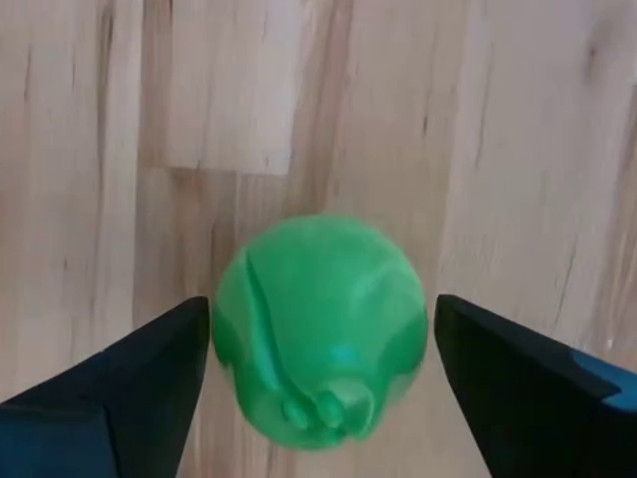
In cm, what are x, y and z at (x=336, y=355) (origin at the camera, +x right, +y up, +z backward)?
(0.3, -2.0, -7.3)

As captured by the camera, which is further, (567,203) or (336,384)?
(567,203)

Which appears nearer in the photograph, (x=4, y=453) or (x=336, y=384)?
(x=4, y=453)

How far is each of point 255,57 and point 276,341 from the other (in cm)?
7.9

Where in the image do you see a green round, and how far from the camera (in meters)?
[321,329], 0.075 meters

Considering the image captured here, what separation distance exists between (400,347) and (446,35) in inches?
3.26

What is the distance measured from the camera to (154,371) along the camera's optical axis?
7.0cm

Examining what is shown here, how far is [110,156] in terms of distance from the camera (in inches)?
4.69

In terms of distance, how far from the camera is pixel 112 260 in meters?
0.123

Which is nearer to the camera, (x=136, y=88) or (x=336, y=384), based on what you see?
(x=336, y=384)

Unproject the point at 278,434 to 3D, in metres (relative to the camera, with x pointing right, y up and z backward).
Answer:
(-0.007, -0.034, -0.075)

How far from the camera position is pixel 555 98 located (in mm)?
117

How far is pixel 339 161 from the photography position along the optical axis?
0.119 m

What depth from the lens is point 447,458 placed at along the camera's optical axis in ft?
0.424

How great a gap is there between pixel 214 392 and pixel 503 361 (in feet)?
0.275

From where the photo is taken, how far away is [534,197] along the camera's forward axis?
0.395ft

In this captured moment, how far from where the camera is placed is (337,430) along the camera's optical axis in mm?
68

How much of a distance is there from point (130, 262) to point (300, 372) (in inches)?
2.95
